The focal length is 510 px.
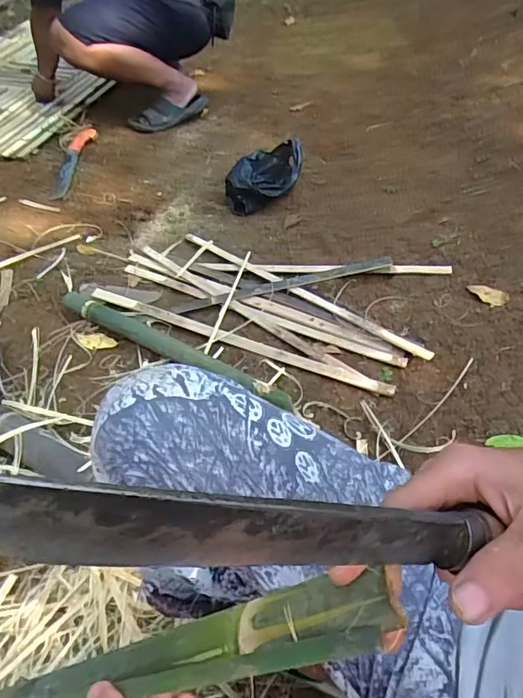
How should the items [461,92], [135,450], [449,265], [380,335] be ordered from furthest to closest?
[461,92], [449,265], [380,335], [135,450]

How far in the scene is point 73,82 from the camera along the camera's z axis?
6.934 ft

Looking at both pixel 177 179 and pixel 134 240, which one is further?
pixel 177 179

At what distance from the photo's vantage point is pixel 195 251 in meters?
1.277

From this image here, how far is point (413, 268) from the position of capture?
112.5cm

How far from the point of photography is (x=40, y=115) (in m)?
1.937

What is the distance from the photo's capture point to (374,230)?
50.02 inches

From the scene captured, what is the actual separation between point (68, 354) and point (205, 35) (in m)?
1.365

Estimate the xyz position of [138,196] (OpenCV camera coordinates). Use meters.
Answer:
(-0.366, -0.456, 1.511)

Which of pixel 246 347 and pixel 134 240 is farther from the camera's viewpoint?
pixel 134 240

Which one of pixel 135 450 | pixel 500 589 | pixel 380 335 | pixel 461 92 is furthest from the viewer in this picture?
pixel 461 92

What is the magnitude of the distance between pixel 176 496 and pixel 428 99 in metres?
1.941

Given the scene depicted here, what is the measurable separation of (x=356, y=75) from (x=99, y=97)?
1035mm

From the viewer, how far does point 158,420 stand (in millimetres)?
368

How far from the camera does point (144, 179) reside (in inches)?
61.19

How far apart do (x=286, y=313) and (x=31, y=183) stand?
3.477 feet

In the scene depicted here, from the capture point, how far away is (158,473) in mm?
368

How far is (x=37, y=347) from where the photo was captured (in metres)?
1.082

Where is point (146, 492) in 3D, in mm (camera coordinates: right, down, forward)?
(-39, 49, 178)

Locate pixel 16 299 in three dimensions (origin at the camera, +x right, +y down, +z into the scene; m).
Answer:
(-0.578, -0.118, 1.223)

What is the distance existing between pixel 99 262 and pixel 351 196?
0.705 m

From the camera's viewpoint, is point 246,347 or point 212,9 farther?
point 212,9

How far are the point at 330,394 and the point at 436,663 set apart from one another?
0.604 m
